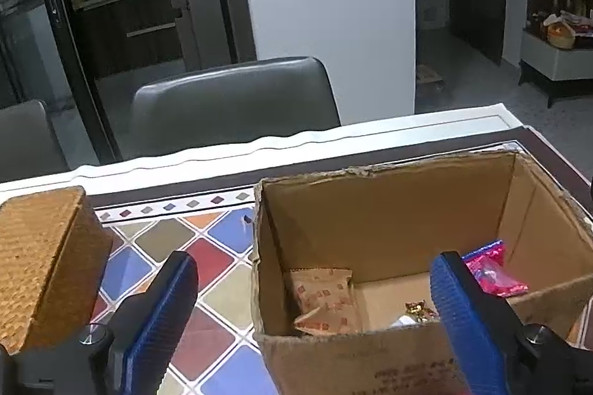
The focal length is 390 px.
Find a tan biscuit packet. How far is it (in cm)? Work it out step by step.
Position in the image: (323, 295)
Edge pixels: (297, 303), (357, 299)
Size in pixels = √((357 - 297)² + (303 - 299)²) = 60 px
Real size ≈ 5.4 cm
Distance = focal length · real size / size in pixels = 390 · 5.4 / 60 = 35.1 cm
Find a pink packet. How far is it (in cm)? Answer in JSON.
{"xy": [493, 273], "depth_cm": 32.6}
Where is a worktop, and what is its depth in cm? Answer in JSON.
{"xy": [224, 359], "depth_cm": 33.0}
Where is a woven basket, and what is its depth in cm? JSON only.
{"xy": [27, 270], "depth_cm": 31.4}
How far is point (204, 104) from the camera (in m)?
0.67
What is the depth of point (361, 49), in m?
1.38
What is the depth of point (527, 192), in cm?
30.2
